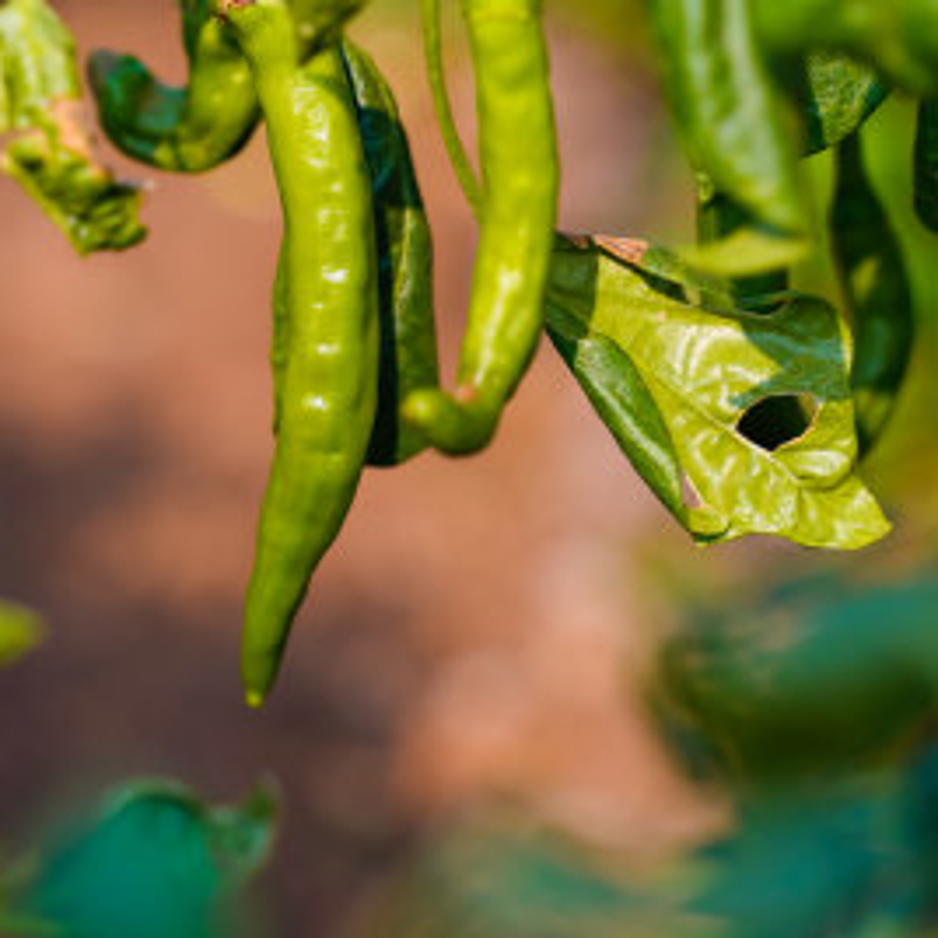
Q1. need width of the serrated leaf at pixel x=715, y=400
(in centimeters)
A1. 3.2 cm.

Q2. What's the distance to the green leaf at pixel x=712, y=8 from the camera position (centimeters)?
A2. 37.5 cm.

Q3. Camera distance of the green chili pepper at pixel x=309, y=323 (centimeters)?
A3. 42.7 cm.

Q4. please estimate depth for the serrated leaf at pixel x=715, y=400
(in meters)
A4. 0.447 m.

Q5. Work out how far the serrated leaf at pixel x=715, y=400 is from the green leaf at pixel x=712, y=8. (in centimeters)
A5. 8.6 cm.

